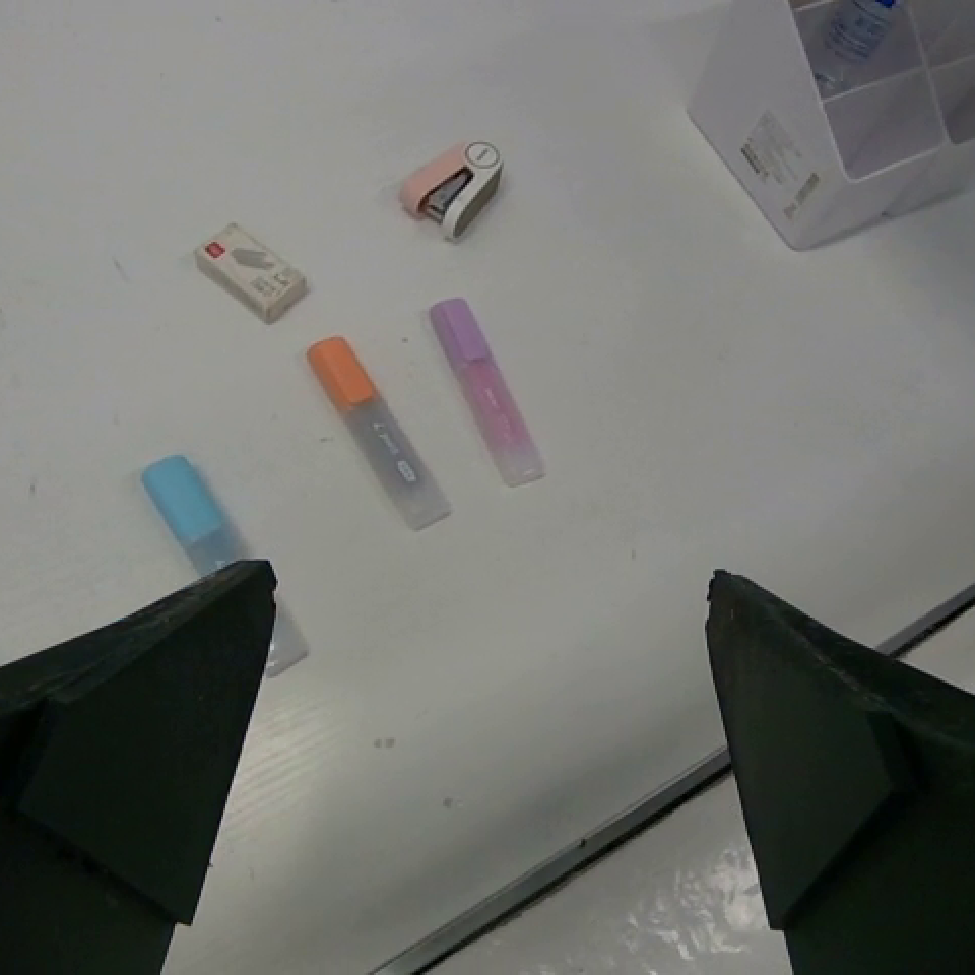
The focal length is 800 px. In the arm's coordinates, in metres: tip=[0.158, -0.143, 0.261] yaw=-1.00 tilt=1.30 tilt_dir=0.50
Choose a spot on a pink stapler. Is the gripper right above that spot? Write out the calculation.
Pink stapler: at (458, 183)
Going straight down, the gripper lands at: (386, 739)
Gap right in the image ≈ 0.018 m
Gap up in the image ≈ 0.325 m
Image right, in the arm's axes = (cos(yaw), sin(yaw)) = (cos(-1.00), sin(-1.00)) = (0.540, -0.841)
Image up, in the arm's axes = (-sin(yaw), cos(yaw)) = (0.841, 0.540)
Move = gap right × image right + gap up × image up = 0.018 × (0.540, -0.841) + 0.325 × (0.841, 0.540) = (0.283, 0.160) m
New position = tip + move = (0.158, -0.143) + (0.283, 0.160) = (0.441, 0.017) m
Distance to move = √(0.283² + 0.160²) = 0.325 m
Lined up (within 0.02 m)? 0.325 ≥ 0.02, so no
